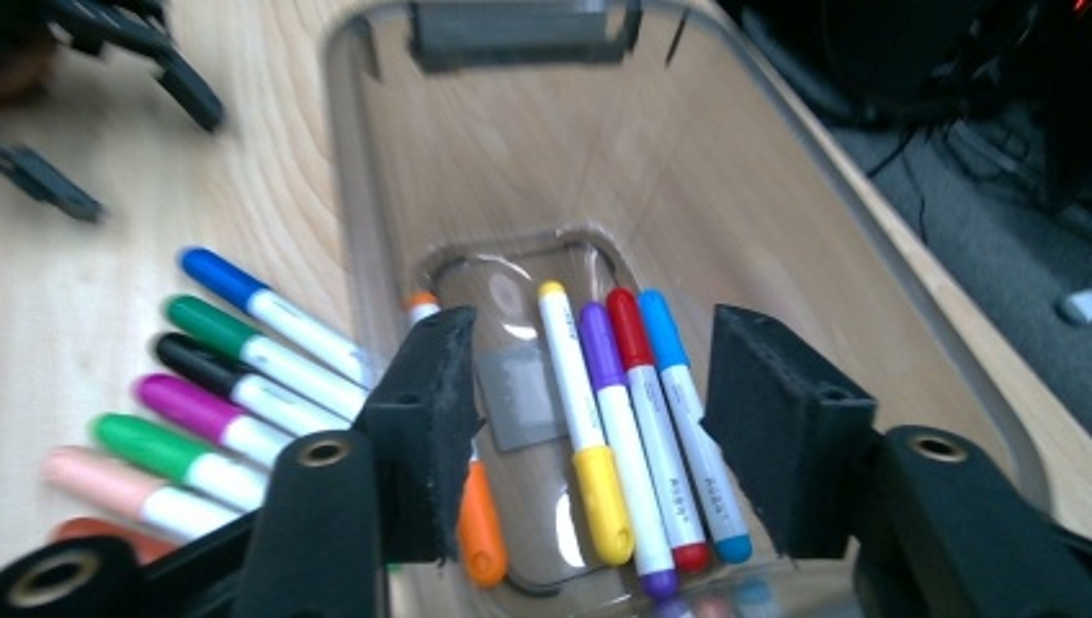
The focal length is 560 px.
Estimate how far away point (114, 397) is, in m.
0.240
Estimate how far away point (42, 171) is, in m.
0.253
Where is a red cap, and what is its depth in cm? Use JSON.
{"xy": [634, 351], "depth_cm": 26.8}
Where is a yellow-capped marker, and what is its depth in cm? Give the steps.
Position in the image: (593, 457)
Edges: (545, 285), (620, 563)
Apparent size = √((620 - 545)² + (563 - 285)²) = 288 px
Actual size ≈ 13.1 cm
Distance from the camera = focal length × actual size / apparent size = 560 × 13.1 / 288 = 25.5 cm
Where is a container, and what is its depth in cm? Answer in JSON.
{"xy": [575, 142], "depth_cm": 28.2}
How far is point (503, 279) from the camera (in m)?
0.303
